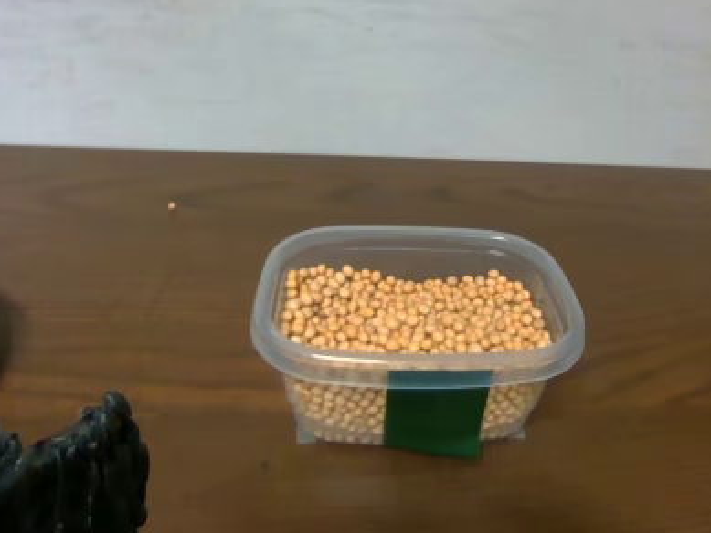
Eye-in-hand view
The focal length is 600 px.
**Depth check: which is nearer the camera, pixel (293, 258) or pixel (527, 345)?**
pixel (527, 345)

**Find the depth of pixel (496, 103). (in meters) Just the number.**
0.582

**Give the depth of pixel (662, 210) relative to the camera. (in meters) Just the number.**
0.524

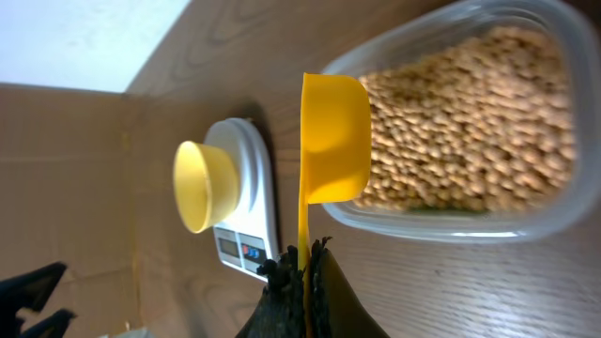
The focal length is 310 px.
**Depth check: which is nearer the camera, pixel (485, 58) or pixel (436, 143)?**
pixel (485, 58)

**Find the depth of pixel (189, 74). (in meters) Just the number.**
0.591

**Give the depth of pixel (118, 38) relative to the camera. (in meters) Just the number.**
0.692

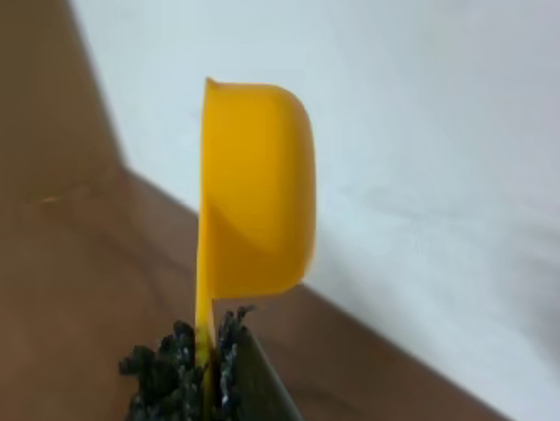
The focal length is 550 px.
**Depth check: which is nearer the camera, pixel (29, 322) or pixel (263, 165)?**
pixel (263, 165)

**Find the depth of pixel (291, 347). (in meters) Just the number.**
0.513

**Give the depth of pixel (145, 231) relative to the camera. (in meters) Just the number.**
0.744

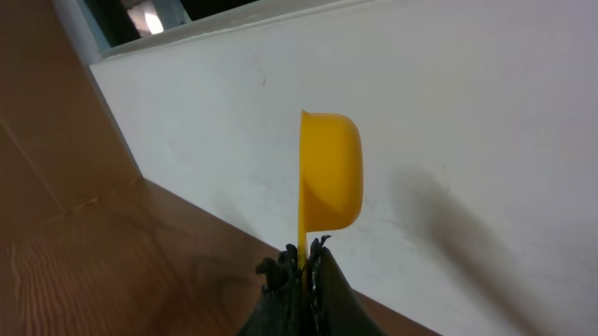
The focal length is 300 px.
**Depth check: which is nearer the camera, pixel (332, 201) or pixel (482, 194)?**
pixel (332, 201)

**Find the depth of pixel (475, 59). (in meters) Just the number.**
0.201

**Give the depth of pixel (550, 278) relative to the camera. (in meters) Just the number.**
0.231

